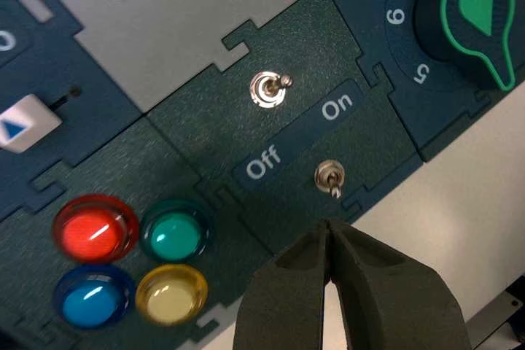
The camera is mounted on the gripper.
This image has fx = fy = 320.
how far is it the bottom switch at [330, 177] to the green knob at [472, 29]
approximately 9.7 cm
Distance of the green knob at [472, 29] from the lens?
approximately 14.7 cm
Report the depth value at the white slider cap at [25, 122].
approximately 11.1 cm
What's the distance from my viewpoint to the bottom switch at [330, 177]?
approximately 16.5 cm
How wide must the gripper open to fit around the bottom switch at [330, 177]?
approximately 1.7 cm
